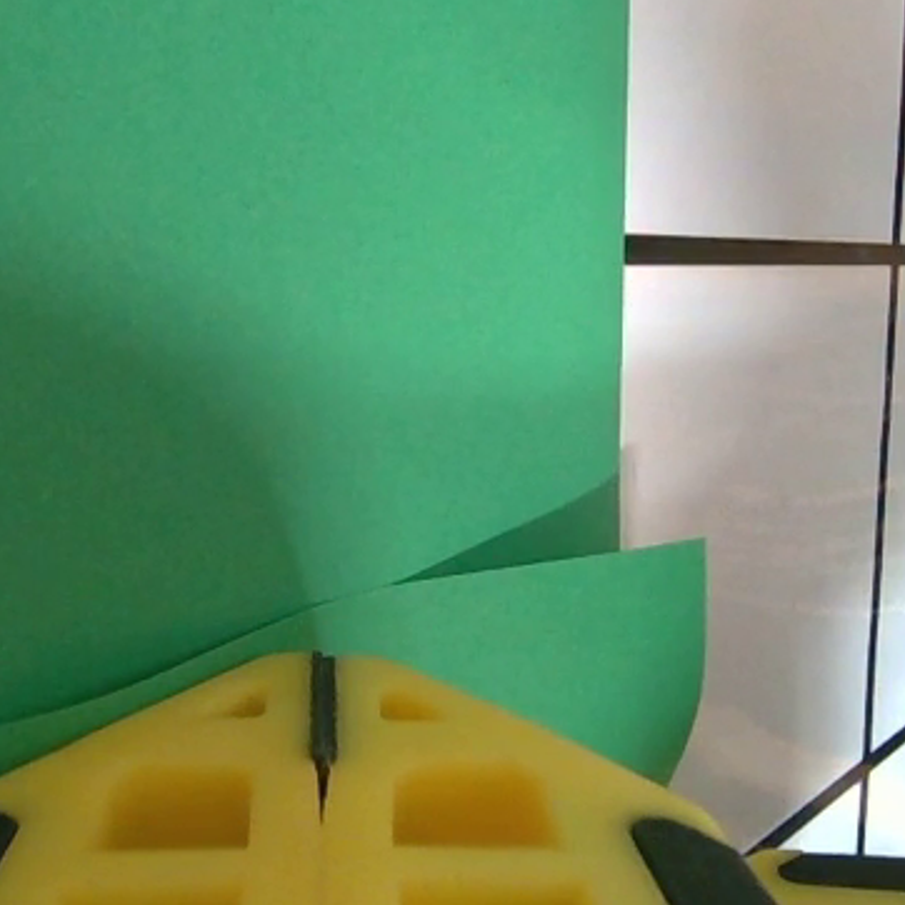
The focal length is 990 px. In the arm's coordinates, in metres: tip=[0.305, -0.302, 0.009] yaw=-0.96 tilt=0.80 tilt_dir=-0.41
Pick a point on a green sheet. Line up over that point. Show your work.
Green sheet: pixel (181, 71)
Going straight down, the gripper lands at: (300, 694)
Error right in the image ≈ -0.013 m
Error up in the image ≈ 0.058 m
Image right, in the arm's axes = (cos(yaw), sin(yaw)) = (cos(-0.96), sin(-0.96)) = (0.574, -0.819)
Image up, in the arm's axes = (-sin(yaw), cos(yaw)) = (0.819, 0.574)
Move = error right * image right + error up * image up = -0.013 * (0.574, -0.819) + 0.058 * (0.819, 0.574) = (0.040, 0.044) m
Target = tip + move = (0.305, -0.302) + (0.040, 0.044) = (0.345, -0.258) m
Distance to move = sqrt(0.040^2 + 0.044^2) = 0.059 m
Lined up before moving (within 0.02 m)? 0.059 >= 0.02, so no
